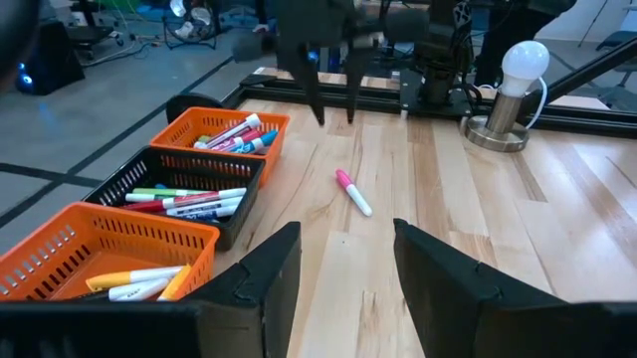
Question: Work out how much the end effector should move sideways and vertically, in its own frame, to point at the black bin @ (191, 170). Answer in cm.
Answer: Left: 16.9 cm and down: 6.6 cm

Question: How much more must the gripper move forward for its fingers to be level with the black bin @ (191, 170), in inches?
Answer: 10.9 in

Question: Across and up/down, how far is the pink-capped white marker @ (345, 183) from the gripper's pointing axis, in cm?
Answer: Right: 2.1 cm and down: 8.8 cm

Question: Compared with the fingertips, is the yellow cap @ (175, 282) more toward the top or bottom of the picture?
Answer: Bottom

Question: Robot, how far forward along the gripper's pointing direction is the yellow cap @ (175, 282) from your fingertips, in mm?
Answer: 108 mm

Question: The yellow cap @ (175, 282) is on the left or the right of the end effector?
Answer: Left

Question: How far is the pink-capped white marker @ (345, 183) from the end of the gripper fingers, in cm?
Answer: 30.6 cm

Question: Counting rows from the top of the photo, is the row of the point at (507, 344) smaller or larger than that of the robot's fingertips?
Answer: Larger

